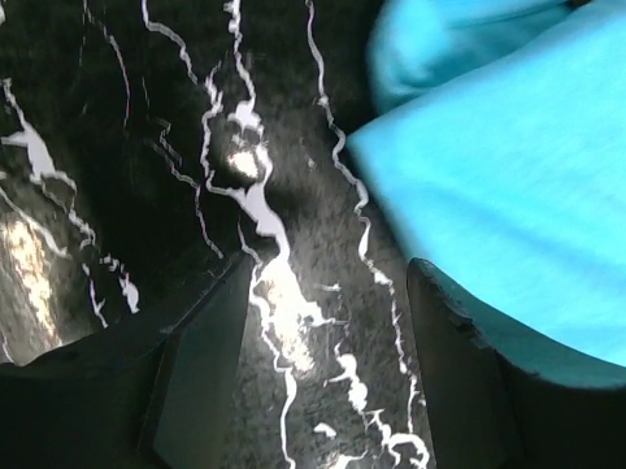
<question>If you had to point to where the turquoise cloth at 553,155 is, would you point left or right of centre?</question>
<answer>right</answer>
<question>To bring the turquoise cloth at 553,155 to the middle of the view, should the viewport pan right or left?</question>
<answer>right</answer>
